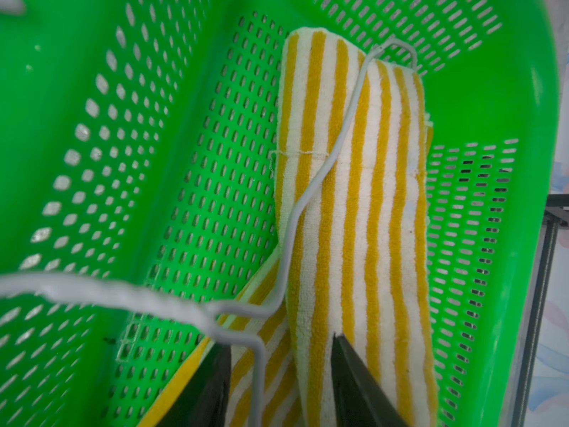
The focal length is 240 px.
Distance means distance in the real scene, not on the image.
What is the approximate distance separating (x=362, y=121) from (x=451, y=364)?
170 millimetres

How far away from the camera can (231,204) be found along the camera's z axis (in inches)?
6.51

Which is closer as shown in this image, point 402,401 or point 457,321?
point 402,401

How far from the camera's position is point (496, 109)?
18.6cm

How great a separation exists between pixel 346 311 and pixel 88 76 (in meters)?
0.138

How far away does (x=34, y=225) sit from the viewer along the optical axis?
6.5 centimetres

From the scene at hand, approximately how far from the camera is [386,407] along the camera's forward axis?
0.061 m

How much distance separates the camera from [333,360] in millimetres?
94

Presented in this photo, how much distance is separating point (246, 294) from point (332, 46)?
154mm

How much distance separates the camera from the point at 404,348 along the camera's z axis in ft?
0.435

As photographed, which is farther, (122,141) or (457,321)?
(457,321)

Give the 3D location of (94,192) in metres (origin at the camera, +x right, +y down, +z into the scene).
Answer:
(-0.068, -0.007, 0.087)

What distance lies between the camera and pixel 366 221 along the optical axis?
0.142 meters

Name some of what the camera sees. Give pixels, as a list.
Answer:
- hanger (344, 125)

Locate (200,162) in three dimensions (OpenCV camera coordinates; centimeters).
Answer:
(-5.4, -3.1, 15.6)

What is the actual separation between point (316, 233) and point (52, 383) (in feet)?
0.446

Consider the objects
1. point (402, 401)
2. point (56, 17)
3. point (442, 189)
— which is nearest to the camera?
point (56, 17)

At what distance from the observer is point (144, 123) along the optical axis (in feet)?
0.348
